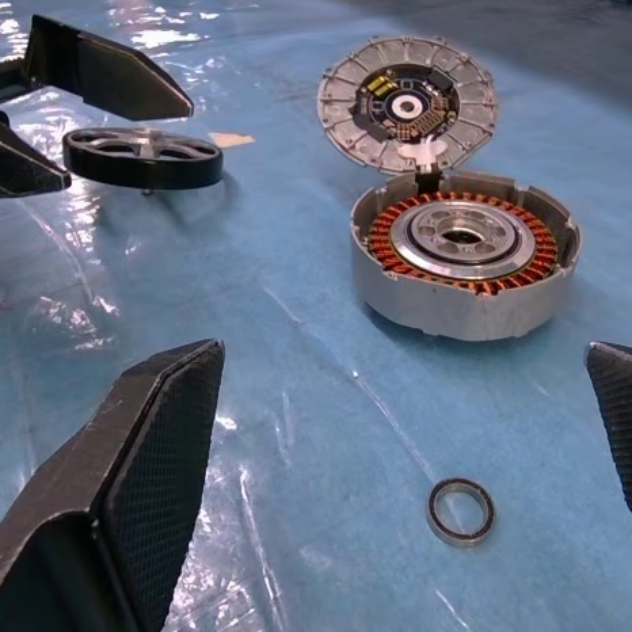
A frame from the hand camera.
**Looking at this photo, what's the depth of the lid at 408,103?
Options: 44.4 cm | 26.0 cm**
26.0 cm

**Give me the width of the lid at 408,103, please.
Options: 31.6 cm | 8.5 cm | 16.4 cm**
8.5 cm

